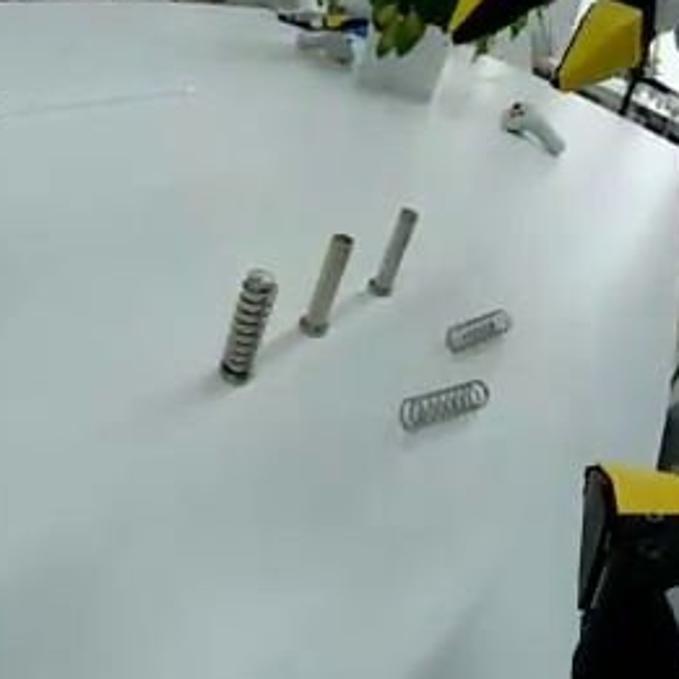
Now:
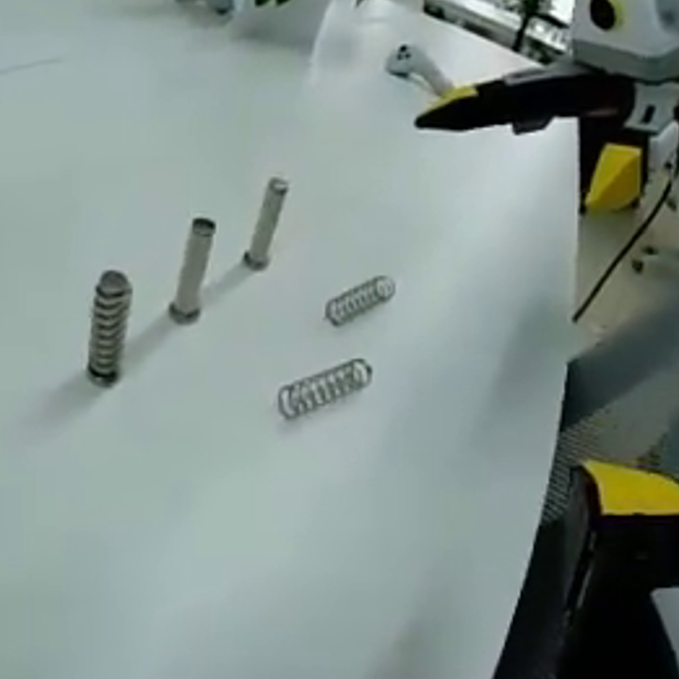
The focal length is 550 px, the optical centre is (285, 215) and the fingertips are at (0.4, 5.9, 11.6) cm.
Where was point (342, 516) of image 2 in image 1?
[452, 526]
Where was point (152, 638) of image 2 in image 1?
[254, 641]
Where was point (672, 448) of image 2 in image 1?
out of view
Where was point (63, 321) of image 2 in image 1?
[193, 321]
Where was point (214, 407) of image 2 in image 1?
[338, 415]
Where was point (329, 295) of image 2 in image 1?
[450, 323]
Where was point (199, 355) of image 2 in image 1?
[323, 367]
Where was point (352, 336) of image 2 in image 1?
[469, 363]
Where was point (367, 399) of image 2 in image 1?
[482, 419]
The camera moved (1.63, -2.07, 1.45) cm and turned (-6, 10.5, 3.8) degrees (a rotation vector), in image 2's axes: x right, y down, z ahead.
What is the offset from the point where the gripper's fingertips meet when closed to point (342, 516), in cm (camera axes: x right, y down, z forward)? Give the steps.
In image 1: (452, 526)
Lens distortion: too large to triangulate
Depth ≈ 20.7 cm
Right of the camera ≈ 2.4 cm
Down from the camera ≈ 12.7 cm
From the fingertips = (right, down, depth) − fingertips = (2.4, 12.7, 20.7) − (0.4, 5.9, 11.6) = (2.0, 6.8, 9.1) cm
Is that point where the fingertips would close? no
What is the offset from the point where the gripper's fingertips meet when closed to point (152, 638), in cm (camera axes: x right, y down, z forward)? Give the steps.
In image 1: (254, 641)
Lens distortion: too large to triangulate
Depth ≈ 14.3 cm
Right of the camera ≈ -4.6 cm
Down from the camera ≈ 14.4 cm
From the fingertips = (right, down, depth) − fingertips = (-4.6, 14.4, 14.3) − (0.4, 5.9, 11.6) = (-5.0, 8.5, 2.7) cm
Is that point where the fingertips would close? no
